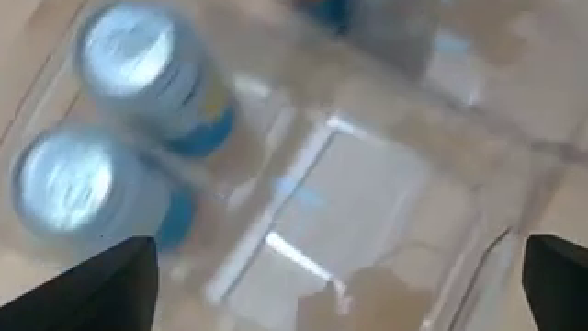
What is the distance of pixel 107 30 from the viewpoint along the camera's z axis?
284mm

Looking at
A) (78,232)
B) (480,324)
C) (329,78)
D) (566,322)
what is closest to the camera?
(566,322)

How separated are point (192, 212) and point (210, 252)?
0.095ft

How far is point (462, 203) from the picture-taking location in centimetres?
38.1

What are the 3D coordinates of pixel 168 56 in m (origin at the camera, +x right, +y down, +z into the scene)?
(-0.061, -0.053, 0.288)

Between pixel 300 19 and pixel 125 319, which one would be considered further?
pixel 300 19

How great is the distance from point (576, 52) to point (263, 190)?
225 millimetres

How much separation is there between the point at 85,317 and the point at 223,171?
31.7 cm

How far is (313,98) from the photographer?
40.2 cm

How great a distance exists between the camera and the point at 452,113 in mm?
392

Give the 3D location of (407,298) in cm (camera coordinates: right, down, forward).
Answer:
(7.0, 8.3, 37.3)

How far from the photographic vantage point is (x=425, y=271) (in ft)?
1.231

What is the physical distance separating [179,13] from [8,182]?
0.552 ft

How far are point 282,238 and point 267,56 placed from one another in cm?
12.5

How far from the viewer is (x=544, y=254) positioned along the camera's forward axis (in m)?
0.100

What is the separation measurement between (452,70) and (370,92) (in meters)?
0.057

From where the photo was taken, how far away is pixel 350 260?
0.380 m

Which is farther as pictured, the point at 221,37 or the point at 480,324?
the point at 221,37

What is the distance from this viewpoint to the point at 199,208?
0.395 metres

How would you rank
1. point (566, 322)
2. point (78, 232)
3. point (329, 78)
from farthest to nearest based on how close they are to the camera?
point (329, 78) → point (78, 232) → point (566, 322)

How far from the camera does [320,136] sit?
0.397 meters

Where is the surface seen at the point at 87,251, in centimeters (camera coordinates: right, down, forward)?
(-10.3, 4.2, 29.3)
